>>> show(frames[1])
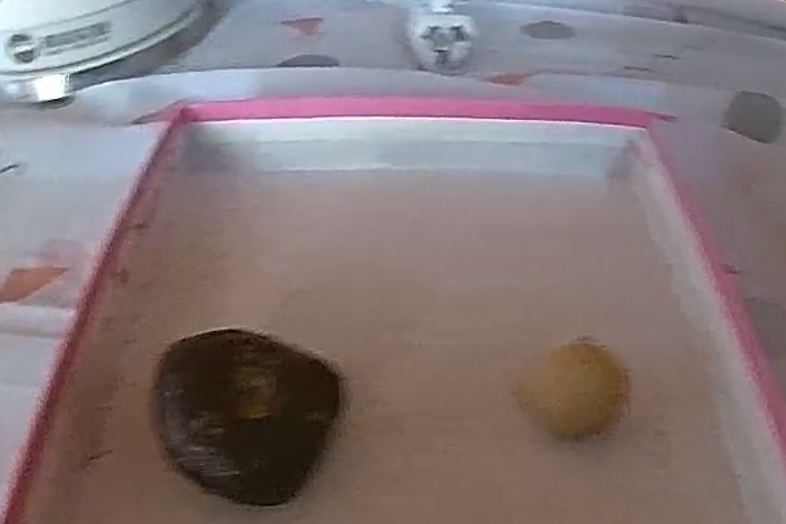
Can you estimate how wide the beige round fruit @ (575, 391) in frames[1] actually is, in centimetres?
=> 3
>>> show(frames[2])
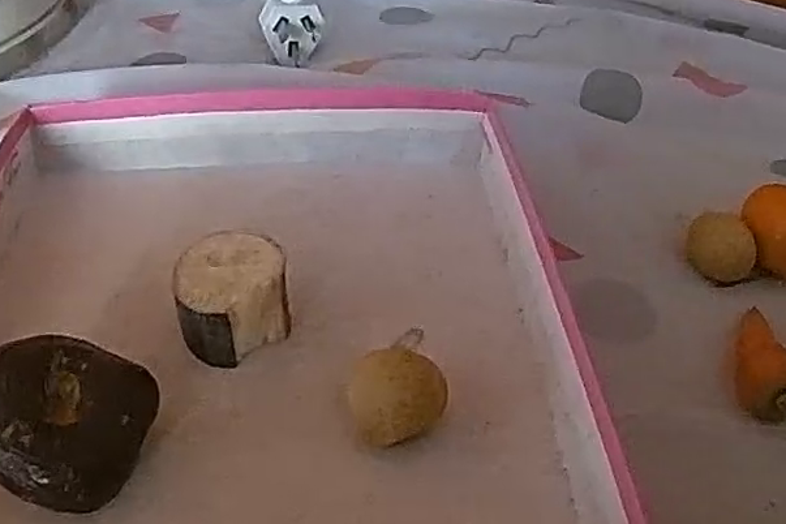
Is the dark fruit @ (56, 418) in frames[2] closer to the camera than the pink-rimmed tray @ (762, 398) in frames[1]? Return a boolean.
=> True
